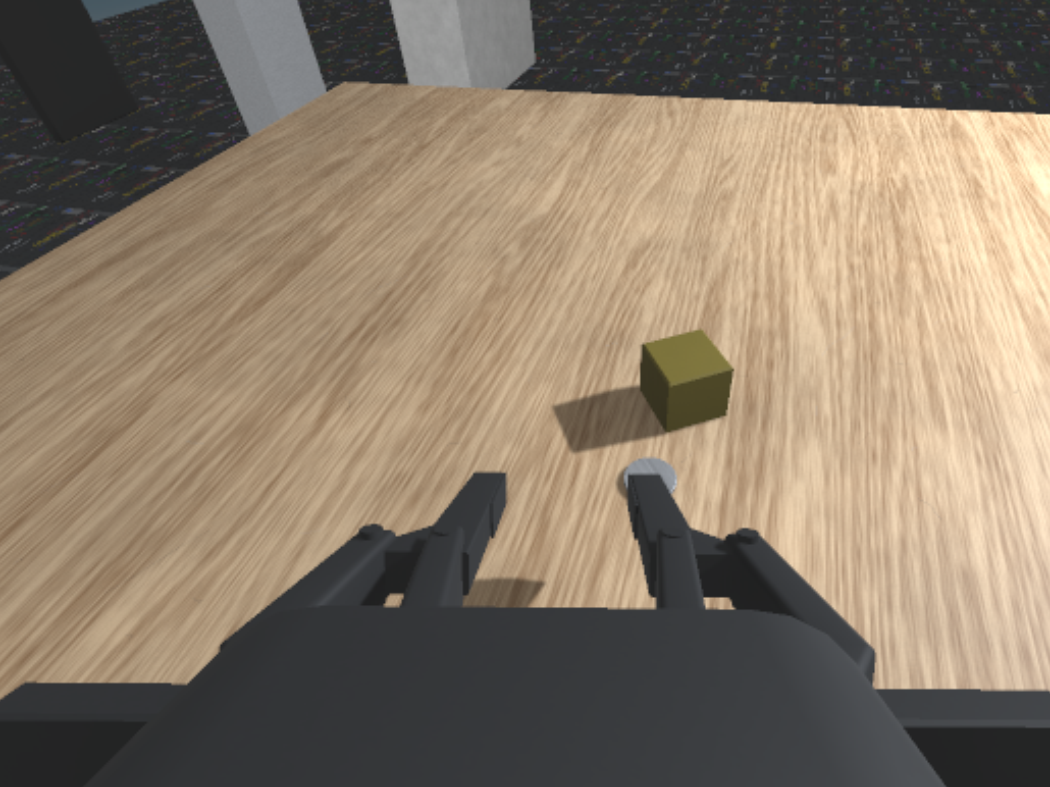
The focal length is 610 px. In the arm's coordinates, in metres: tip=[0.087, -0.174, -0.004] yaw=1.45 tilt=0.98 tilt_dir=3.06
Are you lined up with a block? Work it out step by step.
Block: pixel (686, 380)
Where the gripper would land if it went straight down: (573, 544)
Error right in the picture: about 0.039 m
Error up in the picture: about 0.048 m
Picture right, in the arm's axes = (cos(yaw), sin(yaw)) = (cos(1.45), sin(1.45)) = (0.121, 0.993)
Picture up, in the arm's axes = (-sin(yaw), cos(yaw)) = (-0.993, 0.121)
Move = error right * picture right + error up * picture up = 0.039 * (0.121, 0.993) + 0.048 * (-0.993, 0.121) = (-0.043, 0.045) m
New position = tip + move = (0.087, -0.174) + (-0.043, 0.045) = (0.044, -0.129) m
Length of the move = sqrt((-0.043)^2 + 0.045^2) = 0.062 m
Lined up (within 0.02 m)? 0.062 >= 0.02, so no
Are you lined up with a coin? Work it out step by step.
Coin: pixel (653, 465)
Where the gripper would land if it went straight down: (573, 544)
Error right in the picture: about 0.028 m
Error up in the picture: about 0.030 m
Picture right, in the arm's axes = (cos(yaw), sin(yaw)) = (cos(1.45), sin(1.45)) = (0.121, 0.993)
Picture up, in the arm's axes = (-sin(yaw), cos(yaw)) = (-0.993, 0.121)
Move = error right * picture right + error up * picture up = 0.028 * (0.121, 0.993) + 0.030 * (-0.993, 0.121) = (-0.026, 0.031) m
New position = tip + move = (0.087, -0.174) + (-0.026, 0.031) = (0.061, -0.143) m
Length of the move = sqrt((-0.026)^2 + 0.031^2) = 0.040 m
Lined up (within 0.02 m)? 0.040 >= 0.02, so no
